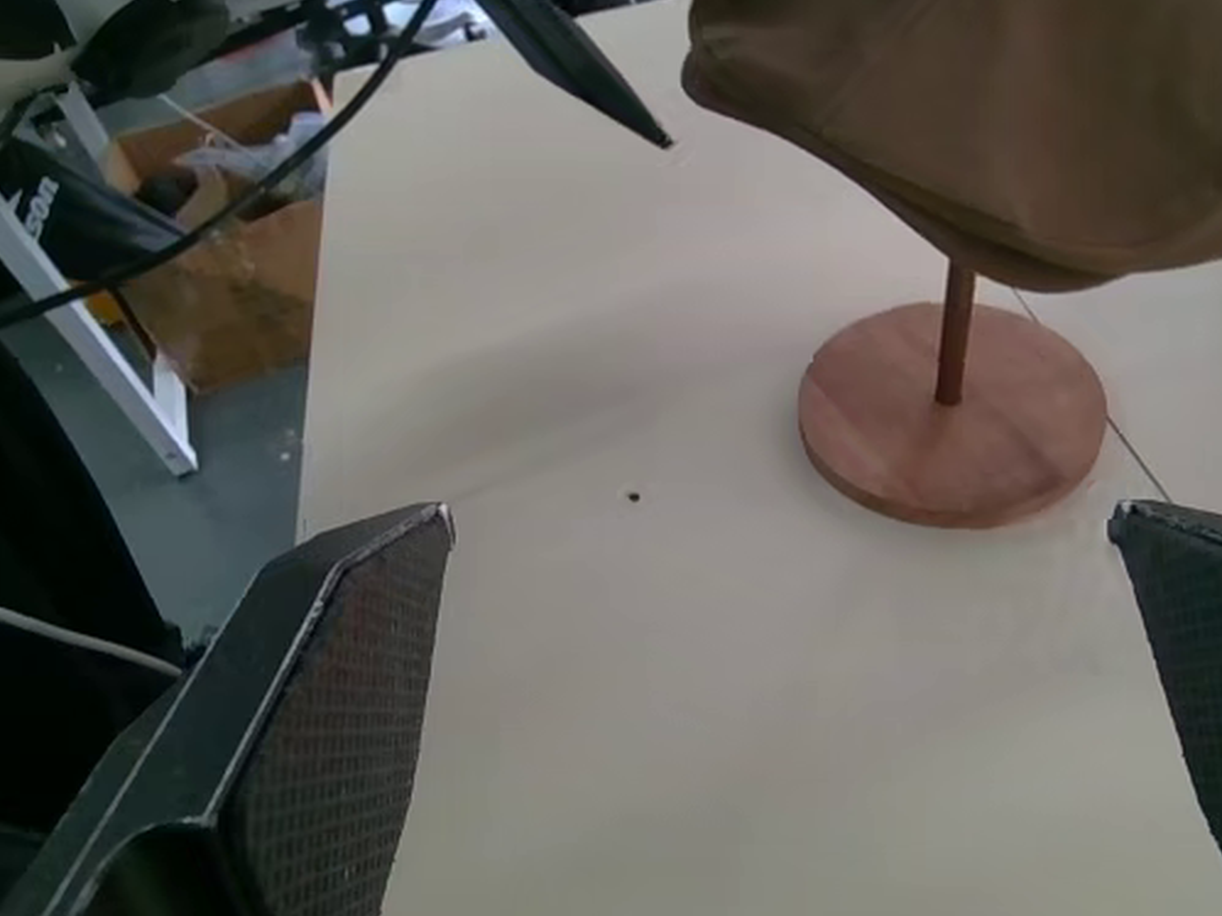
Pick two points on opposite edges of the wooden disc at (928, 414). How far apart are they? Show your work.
True size ~ 13.8 cm
Edges: (798, 408), (1104, 423)
Size in the image = sqrt((1104 - 798)**2 + (423 - 408)**2) = 306 px
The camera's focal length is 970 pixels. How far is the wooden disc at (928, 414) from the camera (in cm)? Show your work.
Distance = focal length * true size / size in the image = 970 * 13.8 / 306 = 43.7 cm
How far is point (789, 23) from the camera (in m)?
0.304
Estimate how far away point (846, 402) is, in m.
0.468
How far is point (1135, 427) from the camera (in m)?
0.444
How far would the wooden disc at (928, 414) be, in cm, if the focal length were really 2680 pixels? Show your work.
Distance = focal length * true size / size in the image = 2680 * 13.8 / 306 = 120.9 cm
